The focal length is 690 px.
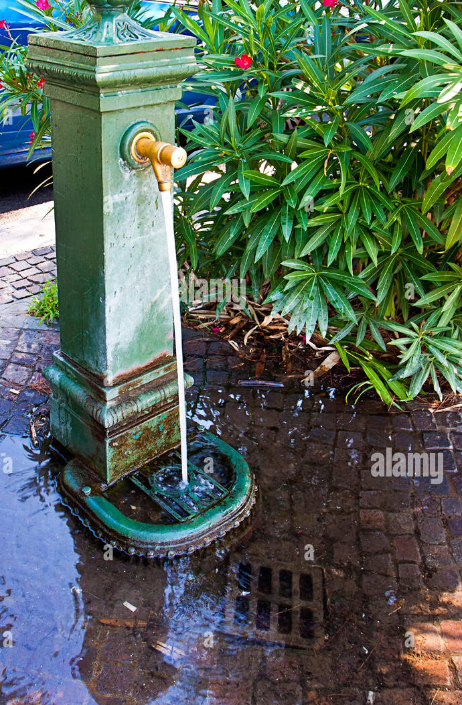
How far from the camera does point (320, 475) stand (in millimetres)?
2909

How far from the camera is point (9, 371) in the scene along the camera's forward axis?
3373 mm

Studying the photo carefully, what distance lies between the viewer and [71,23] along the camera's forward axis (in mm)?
3425

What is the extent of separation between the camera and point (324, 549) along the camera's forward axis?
257 cm

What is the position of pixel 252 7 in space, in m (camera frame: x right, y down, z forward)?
(0.09, -1.50, 2.94)

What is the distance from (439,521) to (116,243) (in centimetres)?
163

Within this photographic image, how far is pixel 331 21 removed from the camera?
9.88 ft

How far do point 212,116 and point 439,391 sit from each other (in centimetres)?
257

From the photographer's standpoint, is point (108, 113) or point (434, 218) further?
point (434, 218)

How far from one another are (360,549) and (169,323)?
3.63ft

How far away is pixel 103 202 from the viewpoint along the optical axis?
2.26 meters

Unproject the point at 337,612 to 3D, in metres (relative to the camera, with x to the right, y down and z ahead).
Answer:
(0.35, 0.86, 2.34)

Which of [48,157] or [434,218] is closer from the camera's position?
[434,218]

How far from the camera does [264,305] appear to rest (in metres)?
3.86

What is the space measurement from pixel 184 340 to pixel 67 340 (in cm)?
111

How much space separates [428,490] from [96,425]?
138 cm

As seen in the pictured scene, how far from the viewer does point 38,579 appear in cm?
235

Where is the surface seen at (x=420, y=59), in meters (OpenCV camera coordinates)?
(0.65, -1.01, 2.35)

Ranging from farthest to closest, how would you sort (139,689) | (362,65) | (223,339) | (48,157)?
(48,157)
(223,339)
(362,65)
(139,689)

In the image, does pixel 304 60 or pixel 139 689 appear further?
pixel 304 60

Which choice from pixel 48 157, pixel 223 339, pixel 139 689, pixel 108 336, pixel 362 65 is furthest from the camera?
pixel 48 157

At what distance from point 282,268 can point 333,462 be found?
93cm

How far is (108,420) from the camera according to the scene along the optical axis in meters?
2.55
